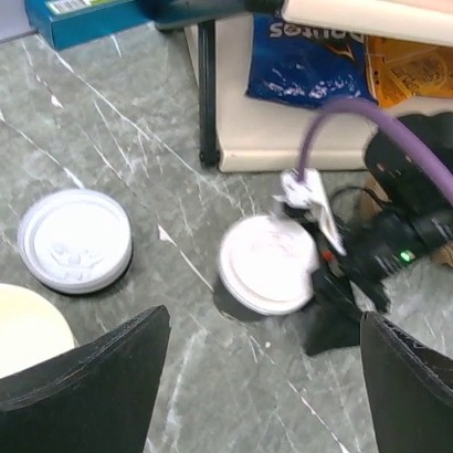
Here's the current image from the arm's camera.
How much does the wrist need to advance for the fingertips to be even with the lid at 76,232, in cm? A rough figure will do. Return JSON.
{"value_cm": 19}
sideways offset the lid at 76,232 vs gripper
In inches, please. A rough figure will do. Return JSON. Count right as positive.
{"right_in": -7}
